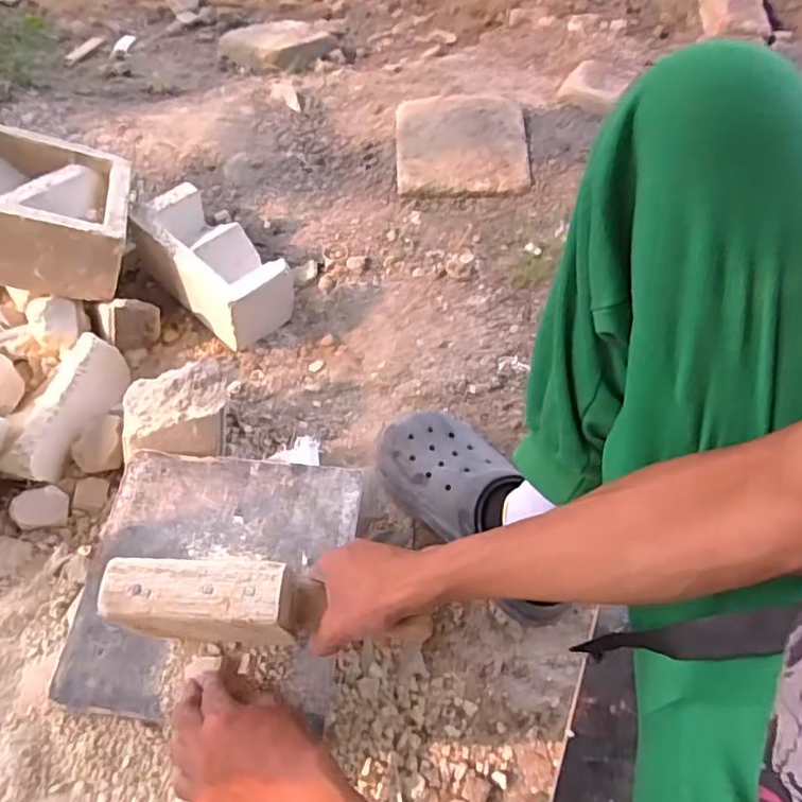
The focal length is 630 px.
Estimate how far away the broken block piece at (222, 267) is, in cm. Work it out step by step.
Opposite edges: (140, 202), (279, 328)
Actual span: about 24.5 cm
Span in the image = sqrt((279 - 140)^2 + (328 - 202)^2) = 188 px
Depth = focal length * actual span / span in the image = 630 * 24.5 / 188 = 82.1 cm
